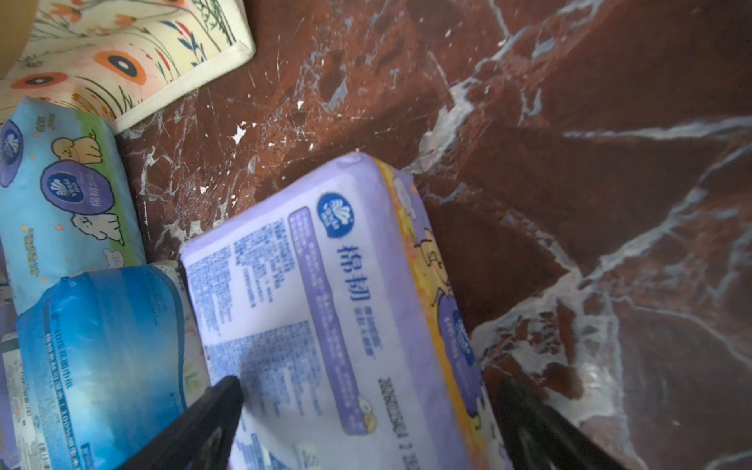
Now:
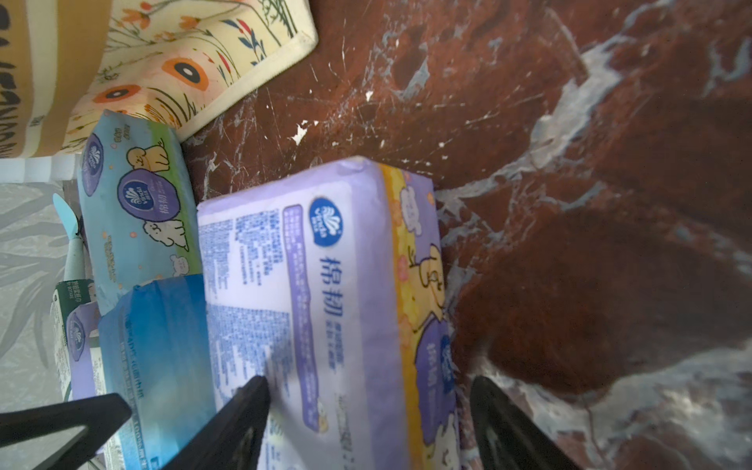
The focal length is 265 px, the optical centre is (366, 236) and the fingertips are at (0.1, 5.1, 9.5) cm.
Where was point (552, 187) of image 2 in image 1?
[433, 185]
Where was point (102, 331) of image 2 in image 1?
[22, 329]
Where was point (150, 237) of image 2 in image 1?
[80, 230]
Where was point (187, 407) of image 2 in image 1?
[123, 393]
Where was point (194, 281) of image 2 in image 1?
[131, 272]
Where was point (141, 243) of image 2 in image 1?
[68, 236]
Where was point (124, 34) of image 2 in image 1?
[52, 25]
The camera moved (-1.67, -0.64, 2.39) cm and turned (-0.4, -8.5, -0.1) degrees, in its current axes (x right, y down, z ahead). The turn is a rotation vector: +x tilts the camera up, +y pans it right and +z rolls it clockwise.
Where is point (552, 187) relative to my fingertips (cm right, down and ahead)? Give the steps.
In image 1: (433, 185)
Lens distortion: small
With the camera's turn undone = (433, 185) rotated by (0.4, 8.5, 0.1) degrees = (477, 181)
Shift in x = 477 - 552 = -75 px
Pixels from centre = 477 - 366 = 111 px
Depth = (focal length * move right - pixels from centre * move ahead) / shift = (265 * (-1.67) - 111 * 2.39) / (-75) = (-442.55 - 265.29) / (-75) = -707.84 / (-75) = 9.4 cm
Right of the camera = (x - centre x) * depth / focal length = (552 - 366) * 9.4 / 265 = 6.6 cm
Down from the camera = (y - centre y) * depth / focal length = (187 - 236) * 9.4 / 265 = -1.7 cm
Offset = (right, down, depth) - fingertips = (6.6, -1.7, 9.4) - (0.1, 5.1, 9.5) = (6.5, -6.8, -0.1) cm
Between the fingers? no
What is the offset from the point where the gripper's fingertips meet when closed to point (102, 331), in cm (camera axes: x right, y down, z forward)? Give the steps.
In image 1: (22, 329)
Lens distortion: small
With the camera's turn undone = (22, 329) rotated by (0.4, 8.5, 0.1) degrees = (111, 312)
Shift in y = 312 - 331 = -19 px
Pixels from centre = 312 - 236 = 76 px
Depth = (focal length * move down - pixels from centre * move ahead) / shift = (265 * (-0.64) - 76 * 2.39) / (-19) = (-169.6 - 181.64) / (-19) = -351.24 / (-19) = 18.5 cm
Right of the camera ~ -18.5 cm
Down from the camera ~ 6.2 cm
Offset = (right, down, depth) - fingertips = (-18.5, 6.2, 18.5) - (0.1, 5.1, 9.5) = (-18.6, 1.1, 9.0) cm
Between the fingers? no
